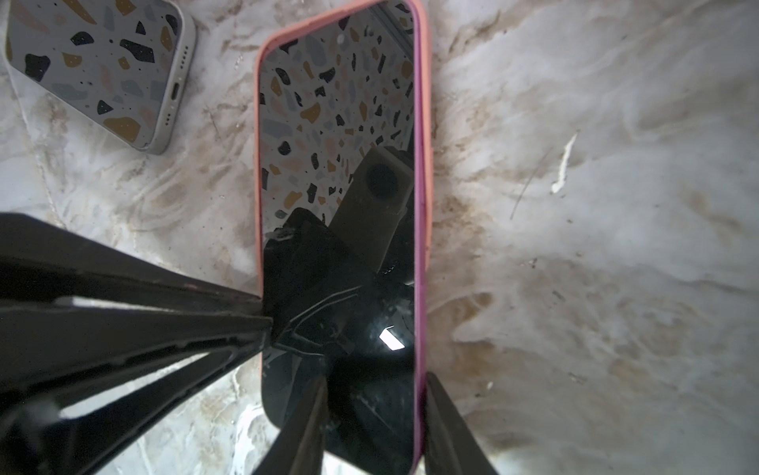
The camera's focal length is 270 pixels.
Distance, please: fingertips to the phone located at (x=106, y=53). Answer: The fingertips are 20.6cm from the phone located at (x=106, y=53).
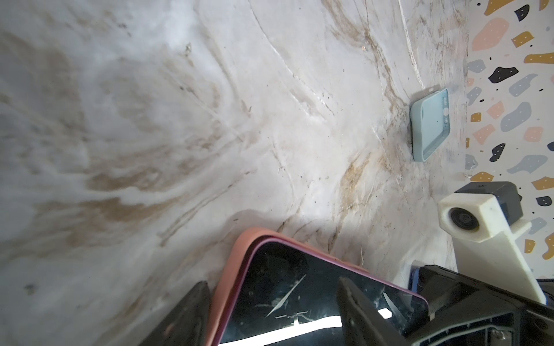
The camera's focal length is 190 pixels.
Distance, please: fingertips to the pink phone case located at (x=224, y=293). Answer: The fingertips are 2.4cm from the pink phone case located at (x=224, y=293).
